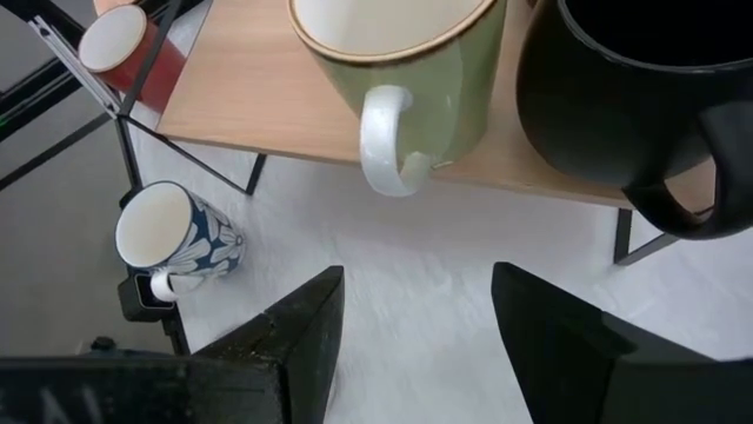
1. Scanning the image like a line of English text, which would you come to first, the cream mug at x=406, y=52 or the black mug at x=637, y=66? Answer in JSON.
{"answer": "the cream mug"}
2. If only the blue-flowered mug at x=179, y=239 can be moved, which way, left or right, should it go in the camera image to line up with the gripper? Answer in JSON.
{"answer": "right"}
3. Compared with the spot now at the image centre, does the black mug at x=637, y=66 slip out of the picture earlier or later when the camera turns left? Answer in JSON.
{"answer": "earlier"}
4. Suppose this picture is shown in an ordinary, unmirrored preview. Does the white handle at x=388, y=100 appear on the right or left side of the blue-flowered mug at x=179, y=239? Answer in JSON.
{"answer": "right"}
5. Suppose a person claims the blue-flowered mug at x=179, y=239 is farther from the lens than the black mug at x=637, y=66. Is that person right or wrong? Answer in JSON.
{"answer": "right"}
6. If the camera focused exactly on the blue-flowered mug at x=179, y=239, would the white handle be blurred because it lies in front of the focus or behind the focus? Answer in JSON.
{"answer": "in front of the focus"}
